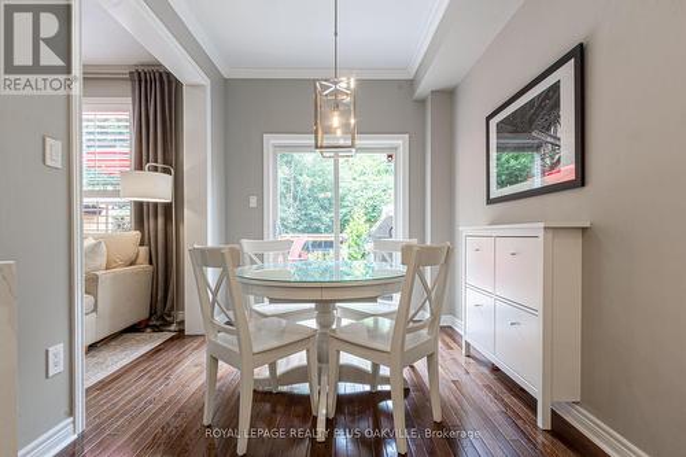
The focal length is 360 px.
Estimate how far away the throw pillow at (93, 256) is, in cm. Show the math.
Endpoints: (91, 237), (91, 272)
Physical size ~ 28.4 cm
Size in pixels = 272 - 237 = 35 px
Distance = focal length * physical size / size in pixels = 360 * 28.4 / 35 = 292.1 cm
